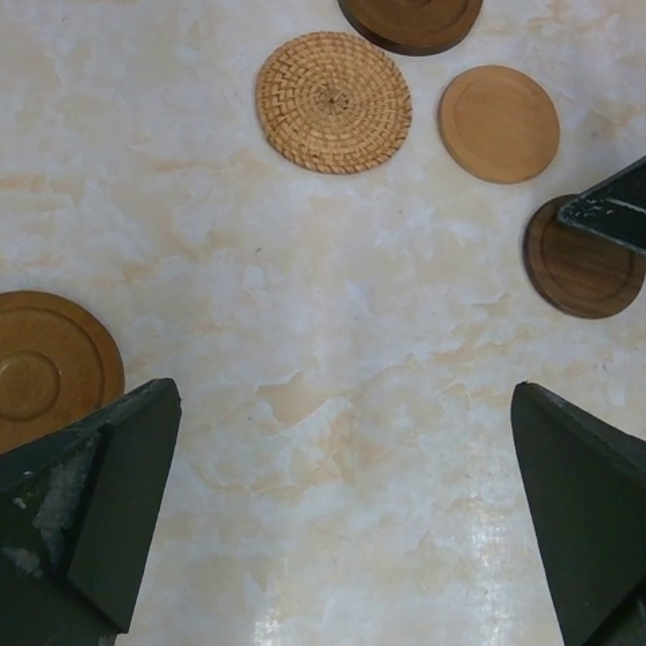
**Question:** From the jaws, how far left or right is the ringed brown coaster seen at (15, 378) in meters?
**Answer:** left 0.184 meters

**Question:** Along the tool's pointing axis, how far past the tip is the ringed brown coaster seen at (15, 378) in meters?
**Answer:** 0.105 meters

